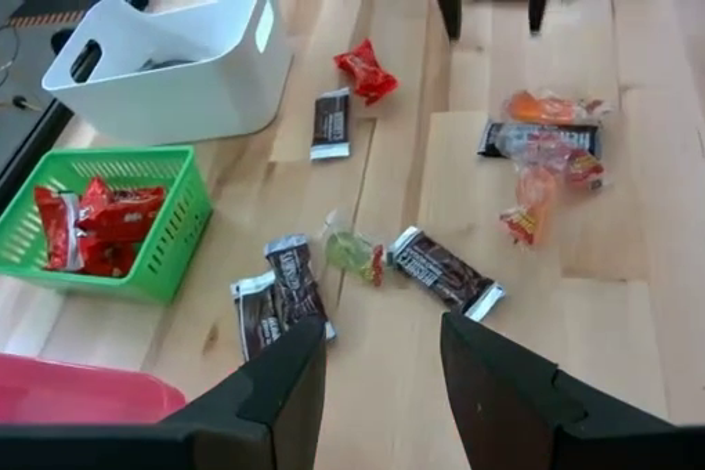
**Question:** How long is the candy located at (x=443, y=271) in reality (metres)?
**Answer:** 0.073 m.

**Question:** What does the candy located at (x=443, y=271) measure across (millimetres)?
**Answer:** 27 mm.

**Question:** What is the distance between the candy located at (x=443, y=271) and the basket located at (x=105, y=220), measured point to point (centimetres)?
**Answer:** 22.8 cm.

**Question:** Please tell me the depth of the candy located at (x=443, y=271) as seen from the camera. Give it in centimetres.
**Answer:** 27.1 cm.

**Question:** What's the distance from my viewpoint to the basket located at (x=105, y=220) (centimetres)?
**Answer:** 30.4 cm.

